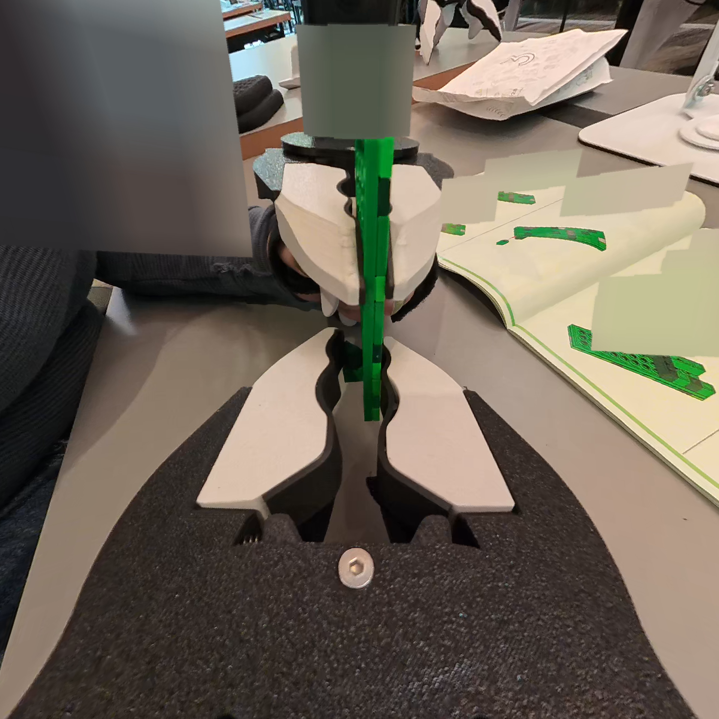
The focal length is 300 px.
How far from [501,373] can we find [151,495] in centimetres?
17.8

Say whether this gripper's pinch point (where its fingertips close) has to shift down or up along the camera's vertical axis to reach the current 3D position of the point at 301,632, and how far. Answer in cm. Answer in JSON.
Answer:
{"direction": "down", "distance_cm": 4.8}

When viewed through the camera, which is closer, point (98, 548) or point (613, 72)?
point (98, 548)

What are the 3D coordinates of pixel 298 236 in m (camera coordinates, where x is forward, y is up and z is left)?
(0.097, 0.039, 0.020)

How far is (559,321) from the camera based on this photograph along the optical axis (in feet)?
0.64

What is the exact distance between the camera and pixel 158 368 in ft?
0.78

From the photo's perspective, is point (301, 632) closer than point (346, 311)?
Yes

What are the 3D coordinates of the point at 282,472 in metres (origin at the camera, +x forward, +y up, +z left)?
(0.069, -0.026, 0.018)

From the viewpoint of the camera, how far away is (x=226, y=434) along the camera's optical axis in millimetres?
78

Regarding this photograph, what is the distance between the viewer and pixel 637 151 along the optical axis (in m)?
0.30

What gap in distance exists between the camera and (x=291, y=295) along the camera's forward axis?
0.770 ft

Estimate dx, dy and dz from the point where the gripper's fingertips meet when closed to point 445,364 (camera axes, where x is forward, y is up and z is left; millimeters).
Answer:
(51, -12, -55)

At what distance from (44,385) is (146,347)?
0.07m

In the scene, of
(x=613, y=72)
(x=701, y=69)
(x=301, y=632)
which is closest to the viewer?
(x=301, y=632)

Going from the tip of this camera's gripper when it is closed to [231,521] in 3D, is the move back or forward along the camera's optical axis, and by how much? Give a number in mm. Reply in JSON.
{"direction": "back", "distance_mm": 84}

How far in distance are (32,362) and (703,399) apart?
387 mm

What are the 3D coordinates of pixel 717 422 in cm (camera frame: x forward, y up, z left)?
(14.5, -3.0, -17.2)

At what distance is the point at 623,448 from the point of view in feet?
0.49

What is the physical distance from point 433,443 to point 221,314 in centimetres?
24.3

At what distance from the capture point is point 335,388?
4.11 inches

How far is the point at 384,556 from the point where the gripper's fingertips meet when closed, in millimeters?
102

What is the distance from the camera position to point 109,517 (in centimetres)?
17.1

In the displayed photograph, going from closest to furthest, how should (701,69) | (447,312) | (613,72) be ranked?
(447,312)
(701,69)
(613,72)

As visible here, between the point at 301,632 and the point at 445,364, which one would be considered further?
the point at 445,364

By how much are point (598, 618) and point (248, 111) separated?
2.164ft

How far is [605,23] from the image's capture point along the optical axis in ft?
10.02

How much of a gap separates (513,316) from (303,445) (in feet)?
0.58
